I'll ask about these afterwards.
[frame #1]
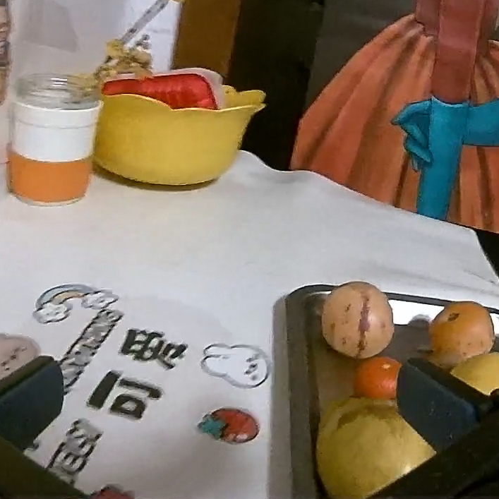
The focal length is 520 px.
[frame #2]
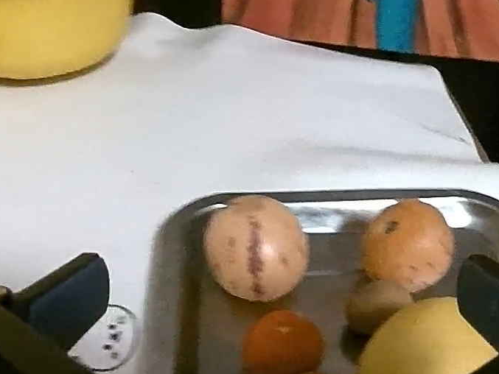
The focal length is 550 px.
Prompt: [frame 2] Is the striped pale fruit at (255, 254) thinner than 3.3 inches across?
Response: yes

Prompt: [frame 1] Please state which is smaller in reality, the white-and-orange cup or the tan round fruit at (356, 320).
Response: tan round fruit

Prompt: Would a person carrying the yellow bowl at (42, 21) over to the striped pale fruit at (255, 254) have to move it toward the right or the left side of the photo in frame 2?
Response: right

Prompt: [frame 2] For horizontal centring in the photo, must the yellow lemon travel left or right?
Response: left

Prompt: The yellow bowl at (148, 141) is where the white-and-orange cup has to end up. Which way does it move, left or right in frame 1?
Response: right

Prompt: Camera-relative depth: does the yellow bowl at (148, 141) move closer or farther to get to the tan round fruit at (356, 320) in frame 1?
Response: closer

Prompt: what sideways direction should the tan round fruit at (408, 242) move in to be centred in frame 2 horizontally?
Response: left

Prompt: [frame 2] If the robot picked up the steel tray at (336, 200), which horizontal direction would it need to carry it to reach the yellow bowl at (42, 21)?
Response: left

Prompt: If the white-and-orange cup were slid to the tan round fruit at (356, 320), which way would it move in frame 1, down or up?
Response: down

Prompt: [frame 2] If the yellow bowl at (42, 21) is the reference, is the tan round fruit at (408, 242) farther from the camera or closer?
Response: closer

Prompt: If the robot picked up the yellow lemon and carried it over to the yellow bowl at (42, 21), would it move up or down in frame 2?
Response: up

